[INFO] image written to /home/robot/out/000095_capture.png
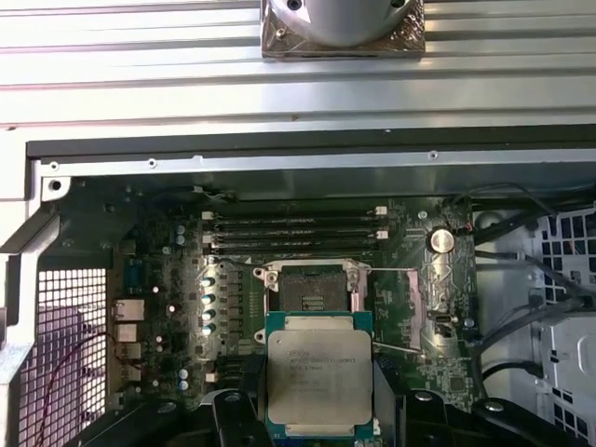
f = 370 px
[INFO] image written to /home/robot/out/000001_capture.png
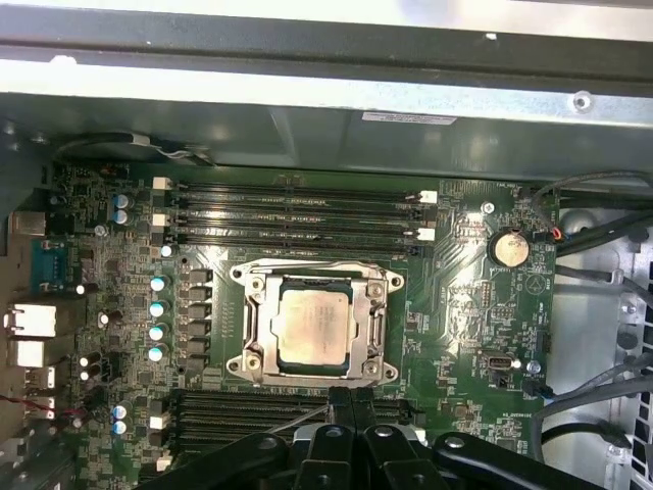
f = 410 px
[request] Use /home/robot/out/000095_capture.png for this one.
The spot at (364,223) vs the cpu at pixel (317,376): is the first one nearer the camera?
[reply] no
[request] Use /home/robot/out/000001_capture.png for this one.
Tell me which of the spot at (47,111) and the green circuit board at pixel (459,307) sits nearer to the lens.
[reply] the spot at (47,111)
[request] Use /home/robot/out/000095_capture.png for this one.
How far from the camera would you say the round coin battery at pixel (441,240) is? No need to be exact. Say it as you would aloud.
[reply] thirteen inches
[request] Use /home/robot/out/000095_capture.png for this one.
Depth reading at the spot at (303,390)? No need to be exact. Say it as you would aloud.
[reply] six inches
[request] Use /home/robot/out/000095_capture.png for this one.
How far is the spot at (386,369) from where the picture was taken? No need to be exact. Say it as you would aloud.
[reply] five inches
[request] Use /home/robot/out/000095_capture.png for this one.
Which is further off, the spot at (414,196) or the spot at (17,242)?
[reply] the spot at (414,196)
